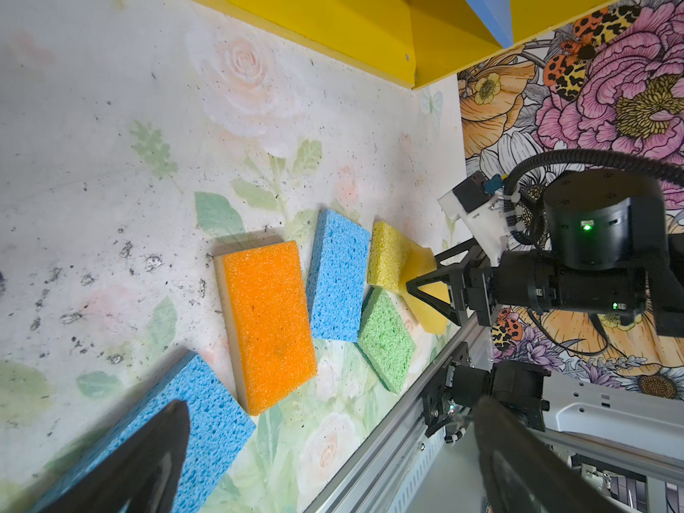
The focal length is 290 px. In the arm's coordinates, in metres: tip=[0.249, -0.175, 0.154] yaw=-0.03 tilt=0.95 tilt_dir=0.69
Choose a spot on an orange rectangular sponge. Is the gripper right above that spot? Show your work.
Orange rectangular sponge: pixel (258, 276)
Going straight down, the gripper lands at: (167, 351)
Error right in the image ≈ 0.055 m
Error up in the image ≈ 0.047 m
Image right, in the arm's axes = (cos(yaw), sin(yaw)) = (cos(-0.03), sin(-0.03)) = (1.000, -0.030)
Image up, in the arm's axes = (-sin(yaw), cos(yaw)) = (0.030, 1.000)
Move = error right × image right + error up × image up = 0.055 × (1.000, -0.030) + 0.047 × (0.030, 1.000) = (0.056, 0.045) m
New position = tip + move = (0.249, -0.175) + (0.056, 0.045) = (0.305, -0.130) m
Length of the move = √(0.056² + 0.045²) = 0.072 m
Lined up (within 0.02 m)? 0.072 ≥ 0.02, so no
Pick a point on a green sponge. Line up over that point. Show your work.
Green sponge: pixel (385, 341)
Going straight down, the gripper lands at: (167, 351)
Error right in the image ≈ 0.241 m
Error up in the image ≈ -0.025 m, after correcting for the viewing angle (in raw pixels, the point is above the landing spot)
Image right, in the arm's axes = (cos(yaw), sin(yaw)) = (cos(-0.03), sin(-0.03)) = (1.000, -0.030)
Image up, in the arm's axes = (-sin(yaw), cos(yaw)) = (0.030, 1.000)
Move = error right × image right + error up × image up = 0.241 × (1.000, -0.030) + (-0.025) × (0.030, 1.000) = (0.240, -0.032) m
New position = tip + move = (0.249, -0.175) + (0.240, -0.032) = (0.489, -0.207) m
Length of the move = √(0.240² + (-0.032)²) = 0.242 m
Lined up before the move (within 0.02 m)? 0.242 ≥ 0.02, so no
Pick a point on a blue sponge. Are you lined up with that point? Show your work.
Blue sponge: pixel (342, 239)
Going straight down, the gripper lands at: (167, 351)
Error right in the image ≈ 0.160 m
Error up in the image ≈ 0.085 m
Image right, in the arm's axes = (cos(yaw), sin(yaw)) = (cos(-0.03), sin(-0.03)) = (1.000, -0.030)
Image up, in the arm's axes = (-sin(yaw), cos(yaw)) = (0.030, 1.000)
Move = error right × image right + error up × image up = 0.160 × (1.000, -0.030) + 0.085 × (0.030, 1.000) = (0.163, 0.080) m
New position = tip + move = (0.249, -0.175) + (0.163, 0.080) = (0.412, -0.095) m
Length of the move = √(0.163² + 0.080²) = 0.182 m
Lined up (within 0.02 m)? 0.182 ≥ 0.02, so no
